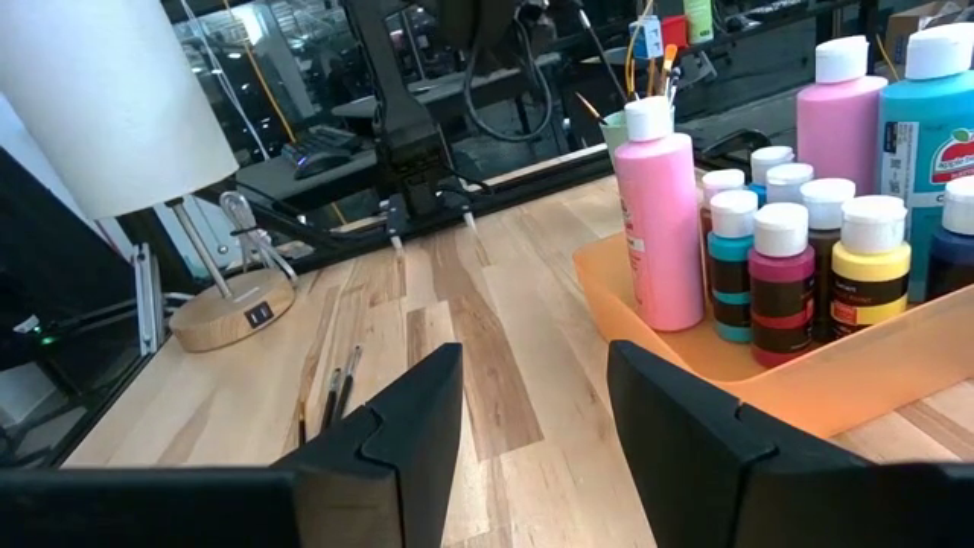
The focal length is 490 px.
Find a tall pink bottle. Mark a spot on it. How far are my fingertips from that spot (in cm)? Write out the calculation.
Where the fingertips would meet: pixel (544, 358), depth ≈ 10.9 cm
Tall pink bottle: pixel (655, 159), depth ≈ 30.6 cm
Ahead = object depth - fingertip depth = 30.6 - 10.9 = 19.7 cm
Right of the fingertips ≈ 8.8 cm
Down from the fingertips ≈ -9.0 cm
Total distance = √(ahead² + right² + down²) = √(19.7² + 8.8² + (-9.0)²) = 23.4 cm
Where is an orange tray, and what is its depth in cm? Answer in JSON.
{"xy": [904, 358], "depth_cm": 23.7}
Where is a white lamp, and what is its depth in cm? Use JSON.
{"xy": [99, 86], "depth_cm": 44.7}
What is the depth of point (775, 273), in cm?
27.4
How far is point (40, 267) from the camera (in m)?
0.738
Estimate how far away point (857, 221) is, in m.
0.250
